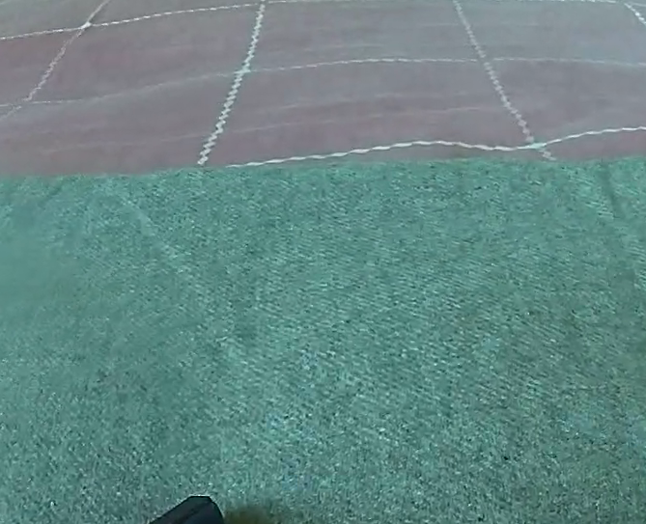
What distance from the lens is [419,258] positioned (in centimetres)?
21.0

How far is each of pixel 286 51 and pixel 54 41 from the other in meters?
0.210

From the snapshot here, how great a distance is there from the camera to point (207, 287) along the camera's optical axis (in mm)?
210

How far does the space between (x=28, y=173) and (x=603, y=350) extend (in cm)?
27.7

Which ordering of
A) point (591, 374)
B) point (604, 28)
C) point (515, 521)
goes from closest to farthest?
point (515, 521)
point (591, 374)
point (604, 28)

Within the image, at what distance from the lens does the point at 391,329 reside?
0.183m

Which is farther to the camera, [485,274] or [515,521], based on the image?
[485,274]

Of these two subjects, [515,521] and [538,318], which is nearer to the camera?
[515,521]

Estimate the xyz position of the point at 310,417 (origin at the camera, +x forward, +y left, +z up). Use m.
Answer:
(0.160, 0.003, -0.034)

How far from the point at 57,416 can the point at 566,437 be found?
0.395 ft

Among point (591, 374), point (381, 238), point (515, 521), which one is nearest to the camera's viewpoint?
point (515, 521)

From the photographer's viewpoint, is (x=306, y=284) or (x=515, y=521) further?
(x=306, y=284)

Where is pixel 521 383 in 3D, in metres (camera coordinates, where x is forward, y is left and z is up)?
(0.161, -0.046, -0.028)

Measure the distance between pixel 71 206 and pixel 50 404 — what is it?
0.104m

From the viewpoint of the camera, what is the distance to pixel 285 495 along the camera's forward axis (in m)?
0.142

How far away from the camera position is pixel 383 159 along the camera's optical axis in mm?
306

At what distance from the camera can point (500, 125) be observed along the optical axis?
330 millimetres

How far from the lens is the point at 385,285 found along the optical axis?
201mm

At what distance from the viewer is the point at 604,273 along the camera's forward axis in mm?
197

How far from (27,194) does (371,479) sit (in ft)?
0.625

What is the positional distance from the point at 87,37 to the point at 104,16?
0.060 m

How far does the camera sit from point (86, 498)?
5.74 inches

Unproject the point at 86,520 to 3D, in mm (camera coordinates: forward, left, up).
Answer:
(140, 51, -52)
